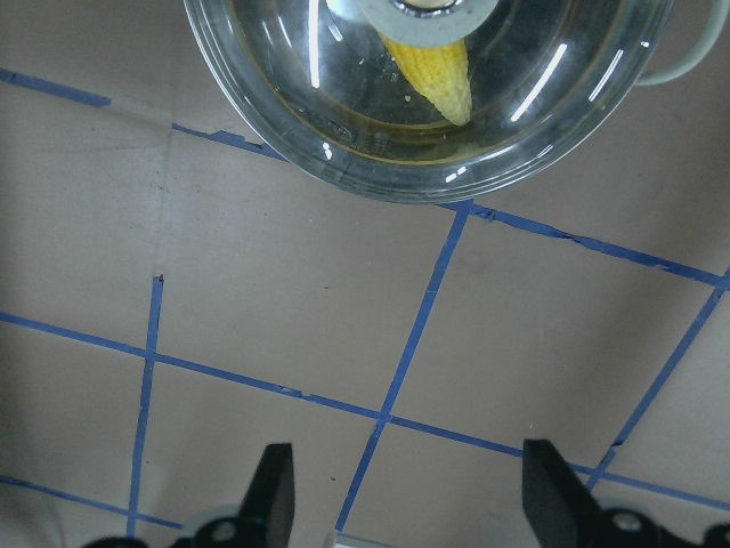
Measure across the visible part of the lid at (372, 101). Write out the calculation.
True span ≈ 20.1 cm
Endpoints: (230, 101), (618, 101)
Span in pixels = 618 - 230 = 388 px
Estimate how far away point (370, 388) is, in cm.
52.6
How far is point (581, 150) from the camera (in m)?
0.413
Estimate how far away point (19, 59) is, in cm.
41.3
